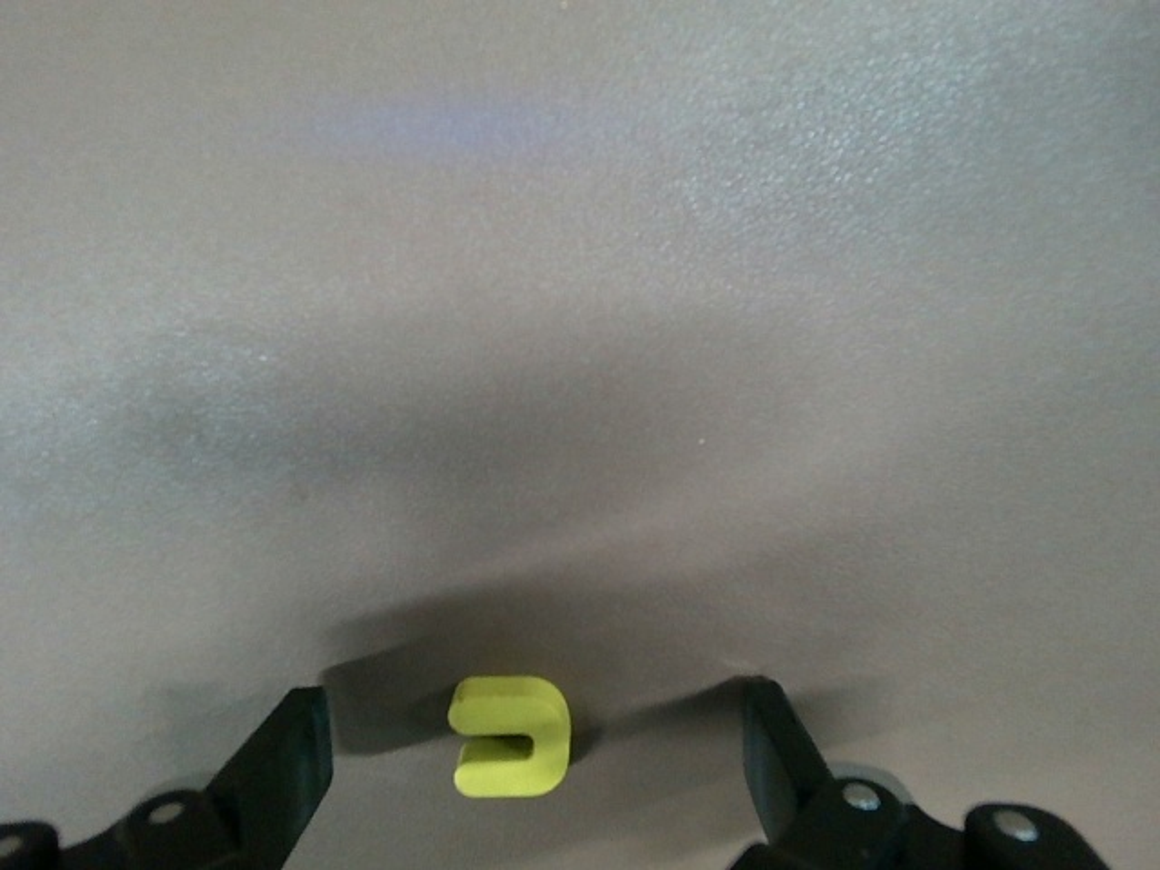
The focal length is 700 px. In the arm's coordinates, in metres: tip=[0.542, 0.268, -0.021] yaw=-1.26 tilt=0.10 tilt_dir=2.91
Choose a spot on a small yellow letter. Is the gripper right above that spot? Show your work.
Small yellow letter: pixel (512, 736)
Going straight down, the gripper lands at: (537, 693)
Gap right in the image ≈ -0.003 m
Gap up in the image ≈ 0.000 m
Image right, in the arm's axes = (cos(yaw), sin(yaw)) = (cos(-1.26), sin(-1.26)) = (0.306, -0.952)
Image up, in the arm's axes = (-sin(yaw), cos(yaw)) = (0.952, 0.306)
Move = gap right × image right + gap up × image up = -0.003 × (0.306, -0.952) + 0.000 × (0.952, 0.306) = (-0.001, 0.003) m
Goal = tip + move = (0.542, 0.268) + (-0.001, 0.003) = (0.541, 0.271) m
Length of the move = √((-0.001)² + 0.003²) = 0.003 m
Lined up (within 0.02 m)? 0.003 < 0.02, so yes
